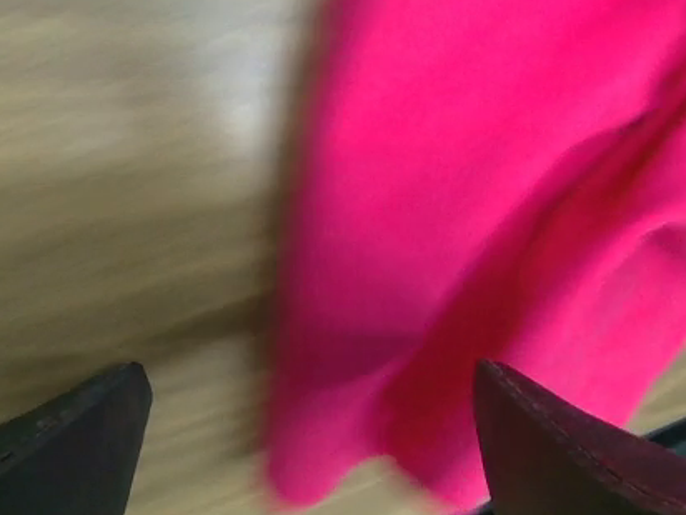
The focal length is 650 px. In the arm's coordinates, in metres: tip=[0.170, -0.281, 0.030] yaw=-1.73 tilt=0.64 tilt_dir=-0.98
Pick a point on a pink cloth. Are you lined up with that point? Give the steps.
Pink cloth: pixel (586, 119)
Going straight down, the gripper lands at: (269, 333)
Gap right in the image ≈ 0.086 m
Gap up in the image ≈ 0.048 m
Image right, in the arm's axes = (cos(yaw), sin(yaw)) = (cos(-1.73), sin(-1.73)) = (-0.159, -0.987)
Image up, in the arm's axes = (-sin(yaw), cos(yaw)) = (0.987, -0.159)
Move = gap right × image right + gap up × image up = 0.086 × (-0.159, -0.987) + 0.048 × (0.987, -0.159) = (0.034, -0.093) m
Goal = tip + move = (0.170, -0.281) + (0.034, -0.093) = (0.204, -0.374) m
Distance to move = √(0.034² + (-0.093)²) = 0.099 m
Lined up (within 0.02 m)? 0.099 ≥ 0.02, so no
